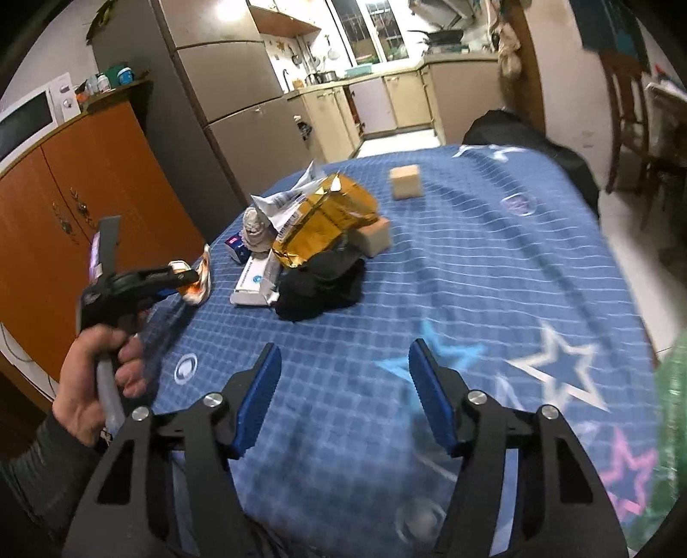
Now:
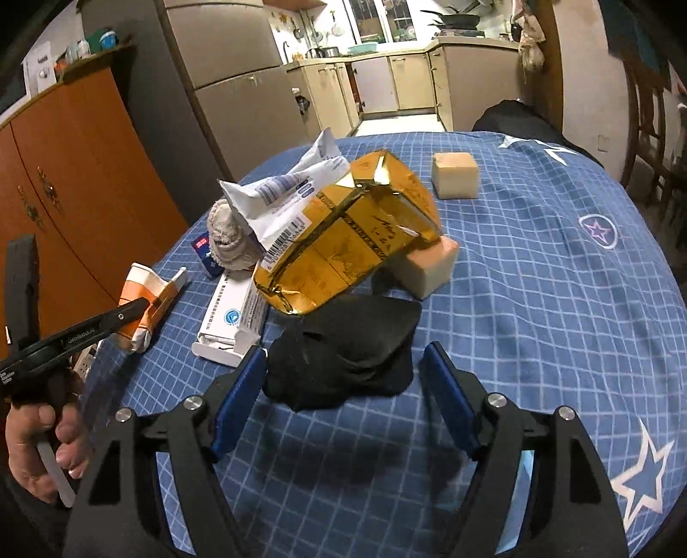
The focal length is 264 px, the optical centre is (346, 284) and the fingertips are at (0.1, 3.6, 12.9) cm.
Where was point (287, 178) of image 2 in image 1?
[289, 193]
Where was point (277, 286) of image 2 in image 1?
[285, 251]
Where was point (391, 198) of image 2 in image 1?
[342, 197]
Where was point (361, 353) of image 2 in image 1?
[327, 274]
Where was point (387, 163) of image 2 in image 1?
[339, 178]
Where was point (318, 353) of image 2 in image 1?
[305, 278]
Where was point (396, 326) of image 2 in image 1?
[346, 259]
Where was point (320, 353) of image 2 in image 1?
[306, 277]
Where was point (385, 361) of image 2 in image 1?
[341, 279]
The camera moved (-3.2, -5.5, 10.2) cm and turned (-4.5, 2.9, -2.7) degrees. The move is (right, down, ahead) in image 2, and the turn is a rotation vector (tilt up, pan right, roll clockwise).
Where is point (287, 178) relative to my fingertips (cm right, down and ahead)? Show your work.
Match in image 1: (289, 193)
Lens distortion: too large to triangulate
Depth by eye ~ 16.4 cm
Right of the camera ~ -4.0 cm
Down from the camera ~ -7.1 cm
From the fingertips = (right, down, depth) - fingertips = (-4.0, -7.1, 16.4) - (0.1, 3.6, 12.9) = (-4.1, -10.7, 3.5) cm
Would the fingertips close on that exact spot? no
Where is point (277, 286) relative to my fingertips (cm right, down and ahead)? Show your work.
Match in image 1: (285, 251)
Lens distortion: small
Without the rotation = (285, 251) rotated by (4.5, -2.9, 2.7) degrees = (272, 226)
Shift in y = 226 - 286 = -60 px
Pixels from centre = 226 - 284 = -58 px
Depth = (focal length * move down - pixels from centre * move ahead) / shift = (264 * (-5.5) - (-58) * 10.2) / (-60) = (-1452 - (-591.6)) / (-60) = -860.4 / (-60) = 14.3 cm
Right of the camera = (x - centre x) * depth / focal length = (277 - 346) * 14.3 / 264 = -3.7 cm
Down from the camera = (y - centre y) * depth / focal length = (286 - 284) * 14.3 / 264 = 0.1 cm
From the fingertips = (right, down, depth) - fingertips = (-3.7, 0.1, 14.3) - (0.1, 3.6, 12.9) = (-3.8, -3.5, 1.4) cm
Would the fingertips close on that exact spot? no
